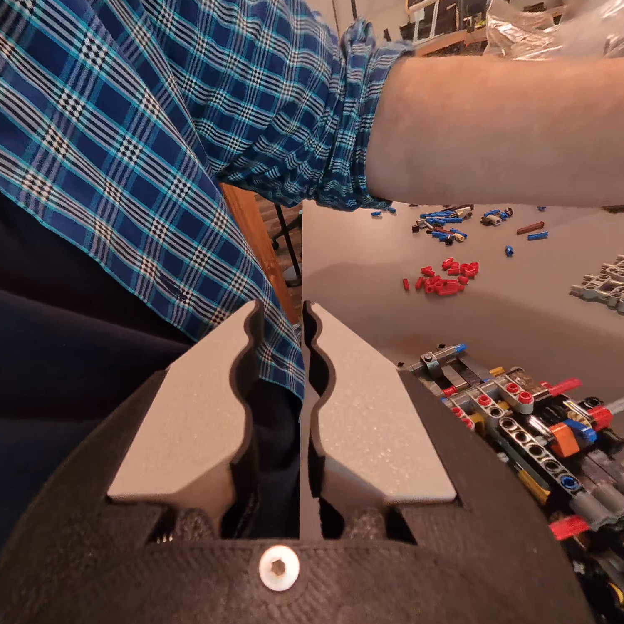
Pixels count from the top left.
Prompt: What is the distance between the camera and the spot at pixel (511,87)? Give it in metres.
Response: 0.208

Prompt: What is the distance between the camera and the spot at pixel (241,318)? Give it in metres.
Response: 0.115

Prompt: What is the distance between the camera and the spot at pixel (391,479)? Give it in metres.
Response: 0.066

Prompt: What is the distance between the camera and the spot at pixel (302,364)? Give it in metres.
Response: 0.266

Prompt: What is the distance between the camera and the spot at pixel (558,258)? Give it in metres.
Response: 0.320

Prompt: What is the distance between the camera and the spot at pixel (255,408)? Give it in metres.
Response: 0.216

